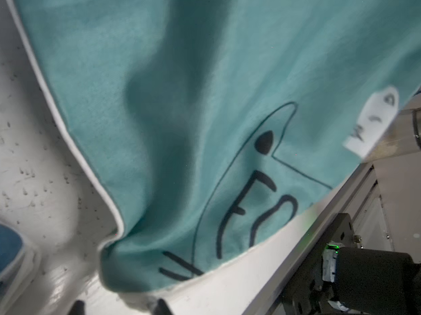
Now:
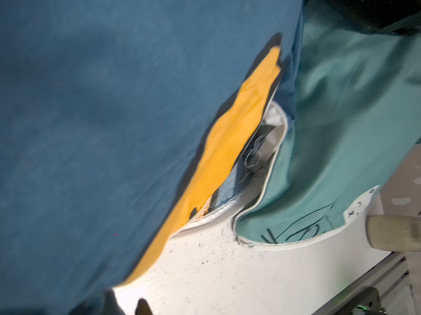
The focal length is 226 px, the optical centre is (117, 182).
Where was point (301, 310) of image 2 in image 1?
[255, 281]
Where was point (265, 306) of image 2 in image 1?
[193, 303]
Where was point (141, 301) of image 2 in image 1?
moved
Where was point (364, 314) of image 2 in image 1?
[337, 256]
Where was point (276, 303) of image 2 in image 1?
[213, 289]
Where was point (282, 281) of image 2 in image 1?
hidden
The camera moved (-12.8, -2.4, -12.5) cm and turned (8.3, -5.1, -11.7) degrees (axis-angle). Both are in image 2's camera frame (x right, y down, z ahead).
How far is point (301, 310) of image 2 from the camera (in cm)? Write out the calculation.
Same point in image 1: (255, 281)
Lens distortion: small, but non-square pixels can throw off triangulation
Depth by eye ≈ 30.2 cm
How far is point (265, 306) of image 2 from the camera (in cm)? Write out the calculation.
Same point in image 1: (193, 303)
Lens distortion: small, but non-square pixels can throw off triangulation
Depth by eye ≈ 26.9 cm
